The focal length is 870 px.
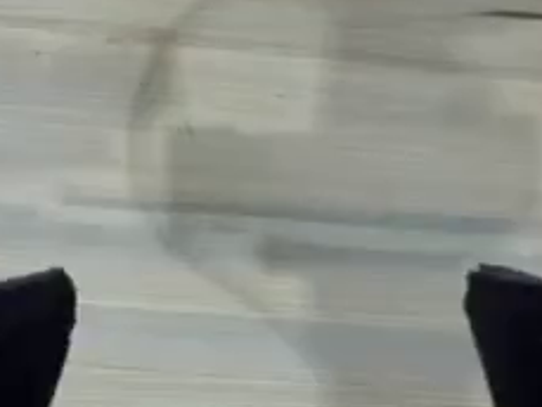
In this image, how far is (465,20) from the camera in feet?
1.505

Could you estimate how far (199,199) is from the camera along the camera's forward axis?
46.6 cm

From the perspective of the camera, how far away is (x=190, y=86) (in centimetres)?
45.4

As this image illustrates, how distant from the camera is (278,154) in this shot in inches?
18.30

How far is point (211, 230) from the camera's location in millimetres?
470

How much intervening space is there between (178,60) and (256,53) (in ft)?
0.133

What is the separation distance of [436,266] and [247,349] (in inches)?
4.56

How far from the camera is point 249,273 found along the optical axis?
47.6 cm

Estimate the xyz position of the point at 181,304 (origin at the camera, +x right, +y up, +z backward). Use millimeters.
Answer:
(-50, -56, -477)

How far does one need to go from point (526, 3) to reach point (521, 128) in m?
0.066

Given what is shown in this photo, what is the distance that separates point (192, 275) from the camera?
47.4 centimetres

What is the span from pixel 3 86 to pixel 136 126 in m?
0.070

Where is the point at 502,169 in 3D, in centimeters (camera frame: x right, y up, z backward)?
(12.7, 1.9, -47.7)

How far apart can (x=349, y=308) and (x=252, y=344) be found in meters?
0.058

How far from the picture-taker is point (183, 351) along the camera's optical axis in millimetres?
482

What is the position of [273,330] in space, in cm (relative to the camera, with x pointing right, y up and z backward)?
(0.1, -7.1, -48.4)

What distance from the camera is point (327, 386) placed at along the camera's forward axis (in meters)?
0.494

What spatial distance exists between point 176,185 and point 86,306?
84 millimetres
